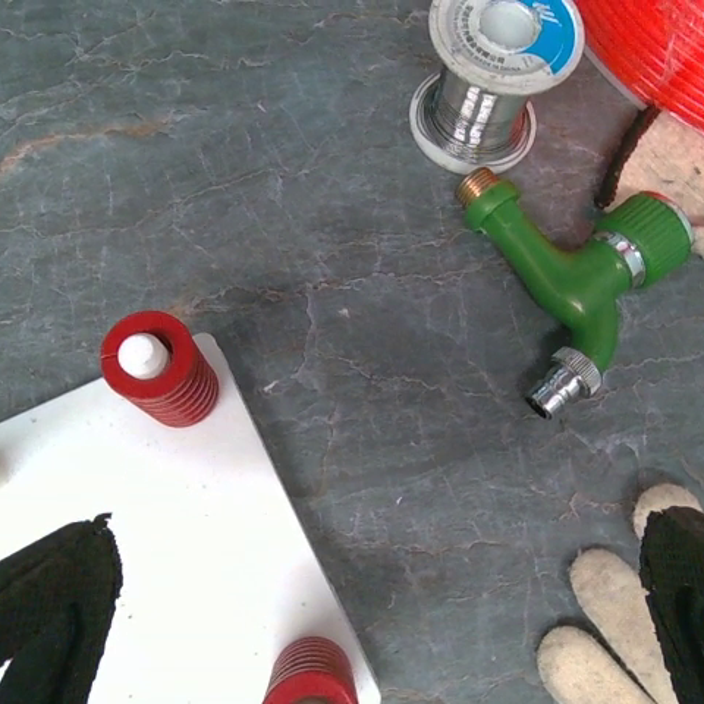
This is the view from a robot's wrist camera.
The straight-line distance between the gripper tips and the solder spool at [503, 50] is 0.210 m.
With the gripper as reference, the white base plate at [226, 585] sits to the left.
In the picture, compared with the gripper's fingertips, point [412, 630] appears lower.
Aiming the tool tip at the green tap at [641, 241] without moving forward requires 0.116 m to the right and 0.005 m up.
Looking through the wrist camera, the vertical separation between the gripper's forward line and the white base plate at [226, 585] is 0.102 m down.
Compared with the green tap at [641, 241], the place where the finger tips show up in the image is lower.
